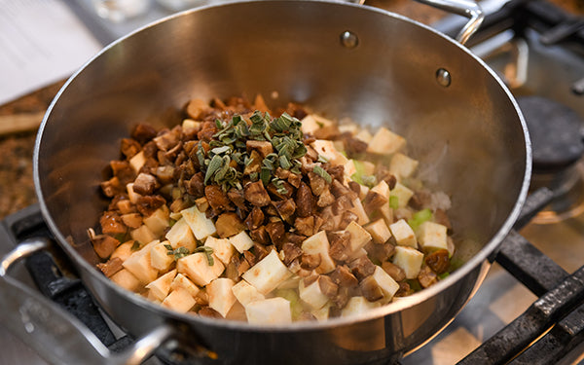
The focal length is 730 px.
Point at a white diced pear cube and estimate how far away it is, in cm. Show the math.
Location: (267, 273)
Endpoints: (249, 282), (284, 265)
Apparent span = √((284 - 249)² + (282 - 265)²) = 39 px
Physical span ≈ 2.2 cm
Depth = focal length × physical span / apparent span = 730 × 2.2 / 39 = 41.2 cm
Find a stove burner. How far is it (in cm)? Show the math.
Location: (552, 133)
Endpoints: (536, 96), (566, 166)
Apparent span = √((566 - 536)² + (166 - 96)²) = 76 px
Physical span ≈ 5.4 cm
Depth = focal length × physical span / apparent span = 730 × 5.4 / 76 = 51.9 cm
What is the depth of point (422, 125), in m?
0.505
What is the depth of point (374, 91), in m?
0.521
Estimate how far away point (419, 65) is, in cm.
48.3
